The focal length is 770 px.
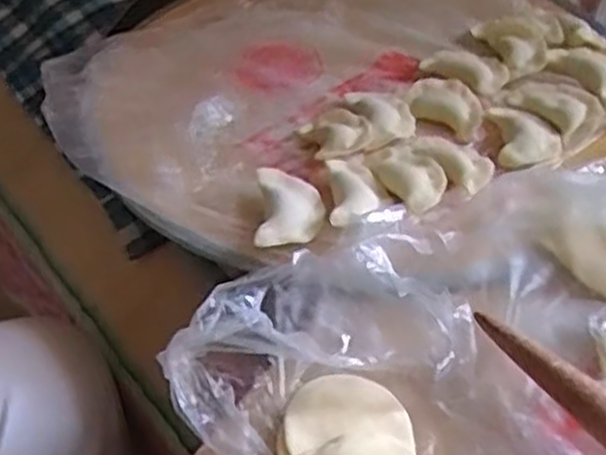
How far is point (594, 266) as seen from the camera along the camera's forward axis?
1.253ft

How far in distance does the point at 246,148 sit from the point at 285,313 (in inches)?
5.65

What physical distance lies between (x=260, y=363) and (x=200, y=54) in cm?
25.2

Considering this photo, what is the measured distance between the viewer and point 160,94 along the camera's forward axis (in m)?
0.486

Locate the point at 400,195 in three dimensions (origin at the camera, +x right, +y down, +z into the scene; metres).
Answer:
(0.054, -0.018, 0.425)

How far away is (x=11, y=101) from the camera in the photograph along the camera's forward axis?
686 mm

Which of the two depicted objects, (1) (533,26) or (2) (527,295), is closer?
(2) (527,295)

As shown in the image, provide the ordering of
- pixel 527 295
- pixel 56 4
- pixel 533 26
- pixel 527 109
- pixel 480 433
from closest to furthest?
pixel 480 433 < pixel 527 295 < pixel 527 109 < pixel 533 26 < pixel 56 4

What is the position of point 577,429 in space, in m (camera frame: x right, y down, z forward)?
(0.116, 0.085, 0.330)

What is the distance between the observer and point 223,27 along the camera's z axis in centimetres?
55.0

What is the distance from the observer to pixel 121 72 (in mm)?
505

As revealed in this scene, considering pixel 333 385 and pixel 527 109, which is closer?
pixel 333 385

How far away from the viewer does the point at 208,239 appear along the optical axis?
0.405 metres

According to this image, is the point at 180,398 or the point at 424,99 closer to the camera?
the point at 180,398

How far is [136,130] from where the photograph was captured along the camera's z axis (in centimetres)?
45.8

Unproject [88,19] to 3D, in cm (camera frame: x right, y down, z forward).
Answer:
(-20.3, -19.7, 72.0)

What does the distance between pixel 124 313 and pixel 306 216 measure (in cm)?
19.1

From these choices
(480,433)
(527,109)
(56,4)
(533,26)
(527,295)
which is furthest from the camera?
(56,4)

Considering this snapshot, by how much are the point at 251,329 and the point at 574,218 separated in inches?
6.90

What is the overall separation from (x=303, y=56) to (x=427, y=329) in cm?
24.7

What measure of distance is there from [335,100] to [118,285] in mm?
199

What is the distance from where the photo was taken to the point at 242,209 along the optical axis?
0.420 metres

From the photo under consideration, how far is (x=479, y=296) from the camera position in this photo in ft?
1.249
